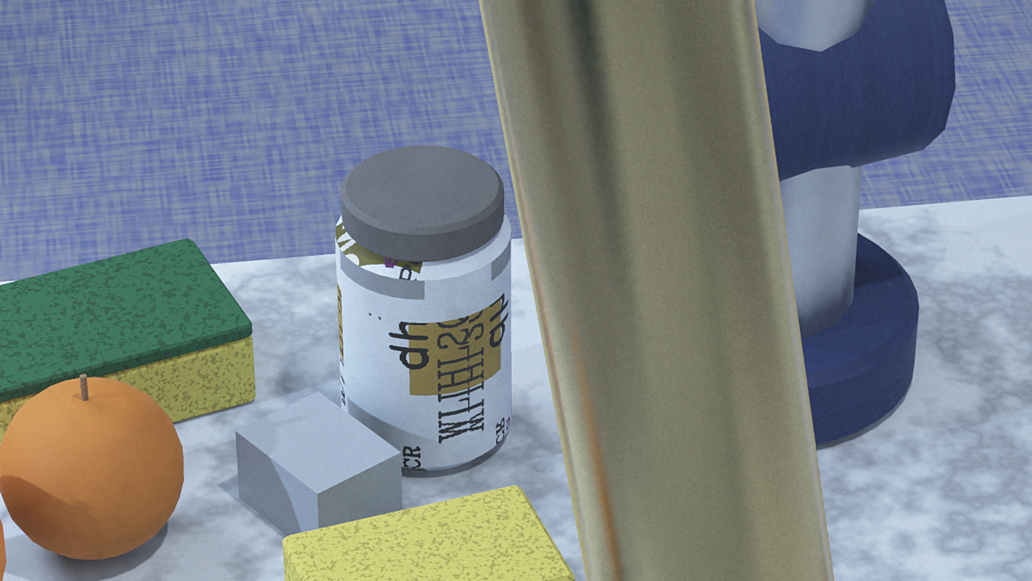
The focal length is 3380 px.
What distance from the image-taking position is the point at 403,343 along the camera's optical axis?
1.238 metres

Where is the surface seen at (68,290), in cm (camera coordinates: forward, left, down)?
(131.1, 17.3, 0.0)

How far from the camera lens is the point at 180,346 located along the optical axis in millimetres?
1282

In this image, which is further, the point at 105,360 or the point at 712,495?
the point at 105,360

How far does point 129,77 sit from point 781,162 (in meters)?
1.659

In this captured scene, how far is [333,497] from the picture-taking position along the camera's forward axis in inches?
48.06

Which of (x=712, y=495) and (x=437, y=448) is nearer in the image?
(x=712, y=495)

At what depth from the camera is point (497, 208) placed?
122.8cm

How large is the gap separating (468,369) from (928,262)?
241mm

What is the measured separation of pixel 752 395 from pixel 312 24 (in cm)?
214.6

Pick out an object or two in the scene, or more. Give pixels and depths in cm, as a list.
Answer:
- block [316, 467]: 122.7 cm

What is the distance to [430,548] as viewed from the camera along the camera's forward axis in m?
1.175

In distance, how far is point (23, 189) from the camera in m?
2.682

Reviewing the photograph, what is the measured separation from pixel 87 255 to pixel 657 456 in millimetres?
1858

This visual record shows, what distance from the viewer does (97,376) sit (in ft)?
4.173

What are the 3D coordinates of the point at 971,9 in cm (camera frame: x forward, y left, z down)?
(292.3, -39.3, -24.3)

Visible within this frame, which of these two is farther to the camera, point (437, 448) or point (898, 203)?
point (898, 203)

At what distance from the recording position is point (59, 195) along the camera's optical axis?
2.675 m
